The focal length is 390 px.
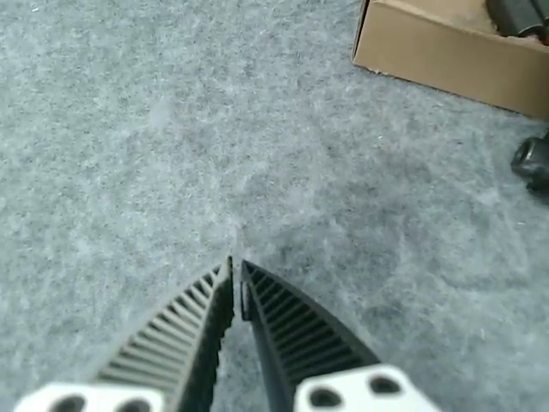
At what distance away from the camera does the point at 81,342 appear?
15.0cm

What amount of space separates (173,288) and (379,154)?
106 mm

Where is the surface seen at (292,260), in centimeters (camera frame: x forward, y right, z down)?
(15.9, 0.8, 2.1)

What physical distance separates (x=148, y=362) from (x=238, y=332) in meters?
0.06

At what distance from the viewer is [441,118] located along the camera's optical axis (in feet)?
0.59

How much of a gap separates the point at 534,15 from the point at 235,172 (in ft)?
0.50

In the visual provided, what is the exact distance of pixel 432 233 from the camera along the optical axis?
0.16 metres

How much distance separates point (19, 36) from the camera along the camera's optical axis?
20.7 centimetres

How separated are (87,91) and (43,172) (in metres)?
0.05

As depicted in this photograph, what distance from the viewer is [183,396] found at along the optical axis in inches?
2.97

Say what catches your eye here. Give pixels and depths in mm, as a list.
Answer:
- box wall (445, 55): 175 mm

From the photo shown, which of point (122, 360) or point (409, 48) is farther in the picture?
point (409, 48)

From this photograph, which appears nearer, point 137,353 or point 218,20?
point 137,353

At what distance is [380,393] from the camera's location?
0.07 metres

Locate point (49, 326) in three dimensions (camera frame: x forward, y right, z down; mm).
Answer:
(154, -89, 47)

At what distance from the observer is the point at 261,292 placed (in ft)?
0.37

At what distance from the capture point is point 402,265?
156 mm

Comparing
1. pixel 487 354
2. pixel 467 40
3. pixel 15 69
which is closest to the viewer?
pixel 487 354
